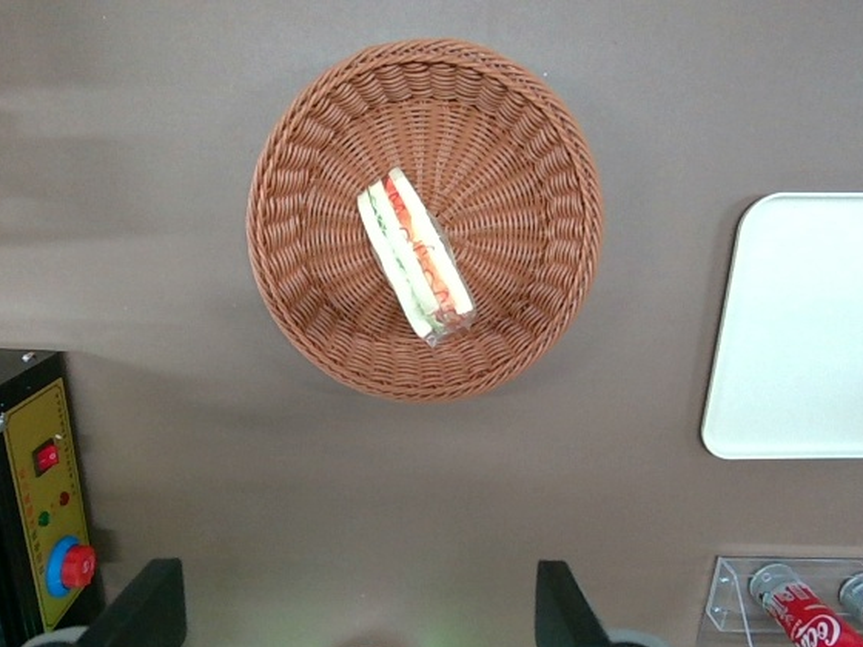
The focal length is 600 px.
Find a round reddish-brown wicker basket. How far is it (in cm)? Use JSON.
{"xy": [299, 278], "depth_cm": 53.6}
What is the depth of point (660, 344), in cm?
58.5
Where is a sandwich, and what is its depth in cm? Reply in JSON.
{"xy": [416, 256], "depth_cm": 46.1}
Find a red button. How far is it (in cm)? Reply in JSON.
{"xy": [47, 456], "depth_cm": 55.0}
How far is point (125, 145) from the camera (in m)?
0.518
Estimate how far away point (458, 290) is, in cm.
44.9
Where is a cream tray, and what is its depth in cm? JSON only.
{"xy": [814, 324], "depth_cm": 57.8}
